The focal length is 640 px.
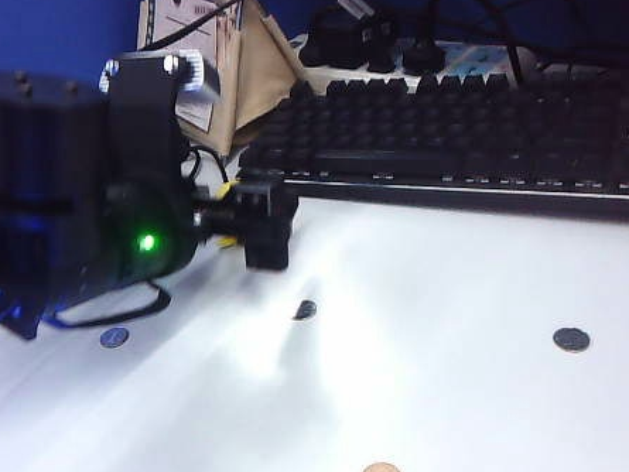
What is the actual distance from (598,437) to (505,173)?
198 mm

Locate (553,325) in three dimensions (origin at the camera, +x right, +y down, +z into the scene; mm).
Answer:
(137, 52, 373)

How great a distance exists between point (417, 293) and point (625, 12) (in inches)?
13.47

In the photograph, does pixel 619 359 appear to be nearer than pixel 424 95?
Yes

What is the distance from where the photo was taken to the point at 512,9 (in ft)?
2.05

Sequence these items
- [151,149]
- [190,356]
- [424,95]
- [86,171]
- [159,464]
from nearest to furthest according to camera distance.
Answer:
[86,171], [159,464], [151,149], [190,356], [424,95]

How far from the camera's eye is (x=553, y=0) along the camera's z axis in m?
0.60

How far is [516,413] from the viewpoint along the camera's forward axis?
12.95 inches

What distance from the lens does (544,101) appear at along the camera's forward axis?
0.49 metres

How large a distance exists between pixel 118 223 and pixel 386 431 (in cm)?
17.7

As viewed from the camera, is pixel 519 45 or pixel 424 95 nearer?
pixel 424 95

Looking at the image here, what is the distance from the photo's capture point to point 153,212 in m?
0.35

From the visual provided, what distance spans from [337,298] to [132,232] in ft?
0.48

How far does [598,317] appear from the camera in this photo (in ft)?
1.22

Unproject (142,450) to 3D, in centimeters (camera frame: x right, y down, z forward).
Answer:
(-9.6, 11.9, 34.9)

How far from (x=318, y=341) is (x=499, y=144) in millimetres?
198

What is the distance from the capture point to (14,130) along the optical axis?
0.27m

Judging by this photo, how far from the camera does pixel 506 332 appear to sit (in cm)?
37.5

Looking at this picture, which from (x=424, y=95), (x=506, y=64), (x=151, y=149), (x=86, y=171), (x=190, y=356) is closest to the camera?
(x=86, y=171)

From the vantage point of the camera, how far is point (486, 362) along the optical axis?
0.36 metres

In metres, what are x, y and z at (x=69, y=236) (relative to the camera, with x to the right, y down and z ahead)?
(-0.113, 0.000, 0.294)

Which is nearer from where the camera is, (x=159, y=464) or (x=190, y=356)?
(x=159, y=464)

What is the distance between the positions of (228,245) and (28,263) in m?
0.22
